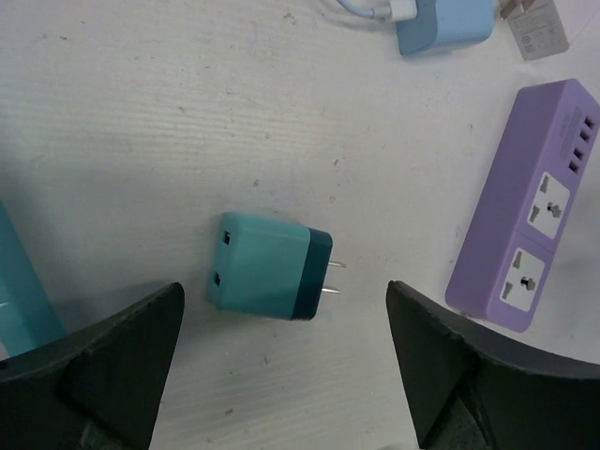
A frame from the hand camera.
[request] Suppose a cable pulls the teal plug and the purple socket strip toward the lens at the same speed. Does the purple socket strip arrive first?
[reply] No.
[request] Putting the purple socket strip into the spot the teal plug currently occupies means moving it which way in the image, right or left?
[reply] Left.
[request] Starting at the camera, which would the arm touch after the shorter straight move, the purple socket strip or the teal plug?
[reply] The teal plug.
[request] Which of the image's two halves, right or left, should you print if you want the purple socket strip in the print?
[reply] Right.
